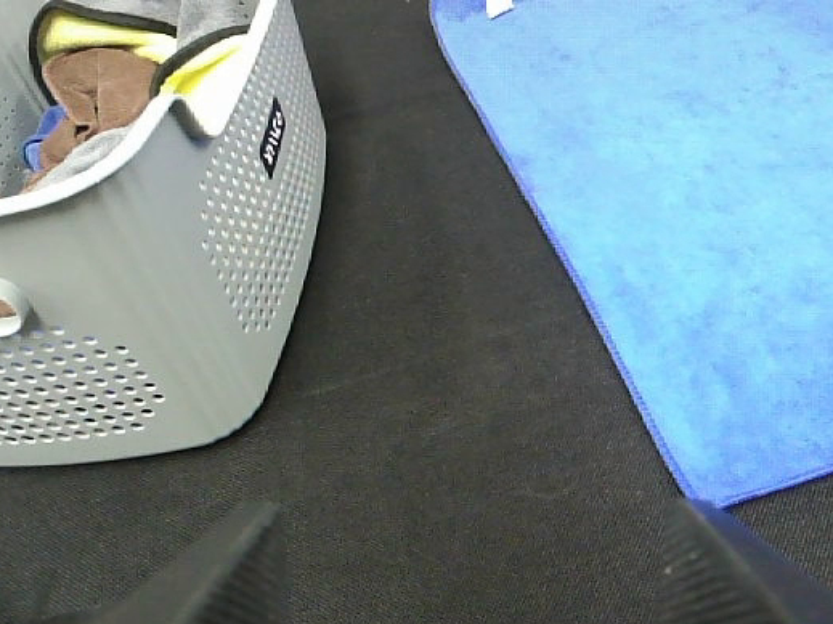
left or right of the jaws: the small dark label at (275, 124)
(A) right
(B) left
B
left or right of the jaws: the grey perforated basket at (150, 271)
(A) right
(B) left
B
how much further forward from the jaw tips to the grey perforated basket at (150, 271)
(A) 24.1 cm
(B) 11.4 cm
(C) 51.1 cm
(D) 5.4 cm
A
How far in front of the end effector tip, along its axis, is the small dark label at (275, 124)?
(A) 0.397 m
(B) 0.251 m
A
